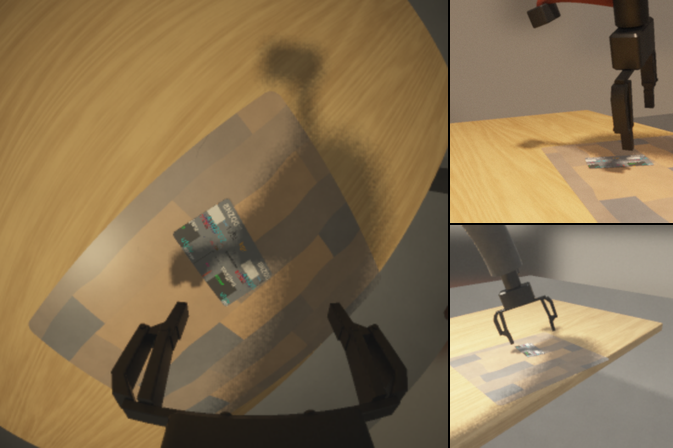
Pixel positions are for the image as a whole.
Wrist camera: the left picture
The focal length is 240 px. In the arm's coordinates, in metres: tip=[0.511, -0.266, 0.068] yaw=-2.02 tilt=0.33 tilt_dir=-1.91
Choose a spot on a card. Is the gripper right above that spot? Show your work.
Card: pixel (223, 252)
Where the gripper would land: (240, 284)
Gap right in the image ≈ -0.015 m
Gap up in the image ≈ 0.032 m
Image right, in the arm's axes = (cos(yaw), sin(yaw)) = (cos(-2.02), sin(-2.02)) = (-0.434, -0.901)
Image up, in the arm's axes = (-sin(yaw), cos(yaw)) = (0.901, -0.434)
Move = gap right × image right + gap up × image up = -0.015 × (-0.434, -0.901) + 0.032 × (0.901, -0.434) = (0.035, 0.000) m
Target = tip + move = (0.511, -0.266) + (0.035, 0.000) = (0.546, -0.266) m
Length of the move = √(0.035² + 0.000²) = 0.035 m
Lined up (within 0.02 m)? 0.035 ≥ 0.02, so no
